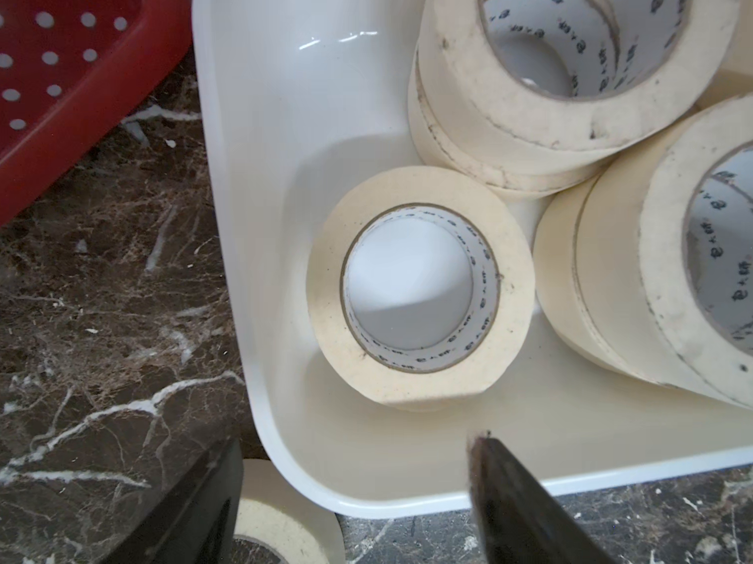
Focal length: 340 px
fingertips to the single roll at (420, 288):
12.4 cm
